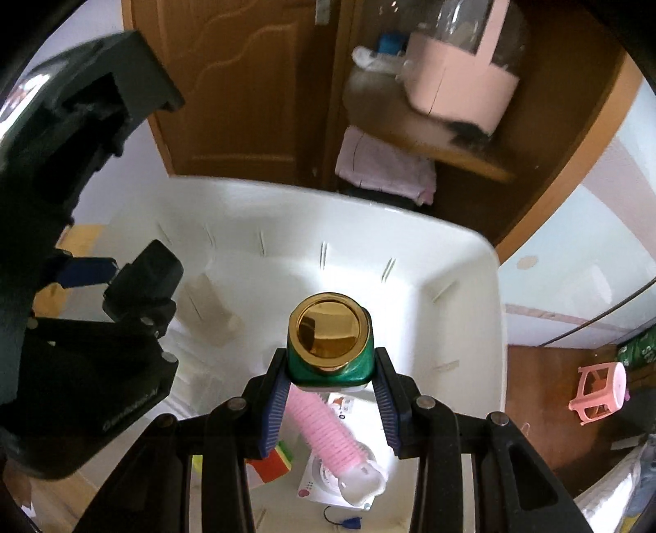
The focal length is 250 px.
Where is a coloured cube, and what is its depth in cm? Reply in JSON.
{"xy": [275, 463], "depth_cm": 11.5}
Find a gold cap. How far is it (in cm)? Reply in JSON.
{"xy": [330, 349], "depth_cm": 9.0}
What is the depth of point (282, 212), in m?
0.179
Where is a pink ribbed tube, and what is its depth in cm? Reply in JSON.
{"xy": [328, 431], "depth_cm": 13.3}
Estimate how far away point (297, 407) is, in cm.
14.4
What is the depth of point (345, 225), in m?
0.179
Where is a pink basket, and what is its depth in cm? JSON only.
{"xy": [459, 89], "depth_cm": 26.6}
